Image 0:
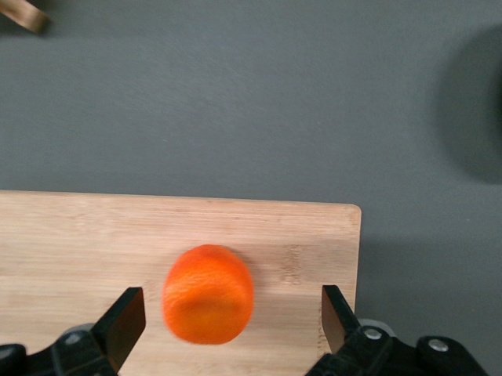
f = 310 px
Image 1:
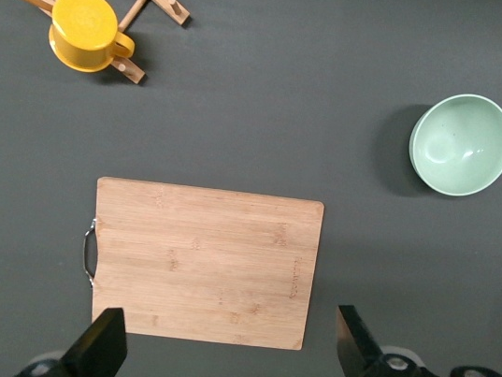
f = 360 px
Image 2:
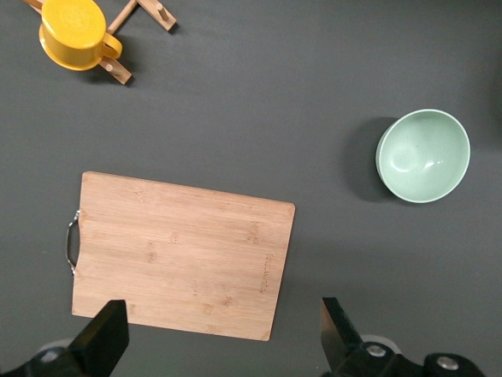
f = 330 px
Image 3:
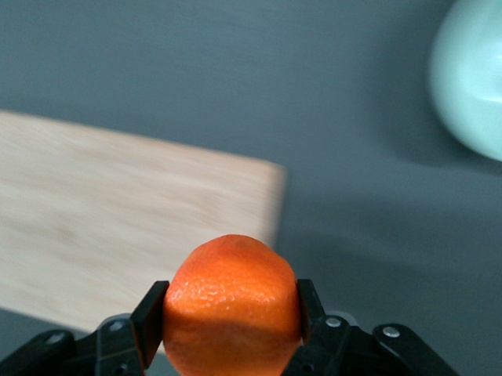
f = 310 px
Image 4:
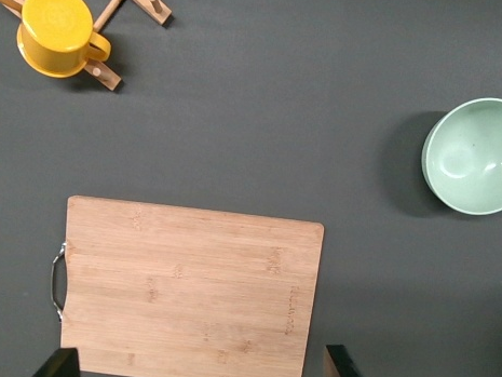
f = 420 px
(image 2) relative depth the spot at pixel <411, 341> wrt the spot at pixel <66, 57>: 0.166 m.
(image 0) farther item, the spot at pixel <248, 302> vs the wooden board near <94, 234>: The wooden board near <94, 234>.
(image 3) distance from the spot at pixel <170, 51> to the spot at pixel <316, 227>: 0.208 m.
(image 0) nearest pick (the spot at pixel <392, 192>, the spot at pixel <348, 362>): The spot at pixel <348, 362>.
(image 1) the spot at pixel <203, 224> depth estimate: 0.534 m.
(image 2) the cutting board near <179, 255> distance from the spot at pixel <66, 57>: 0.317 m.
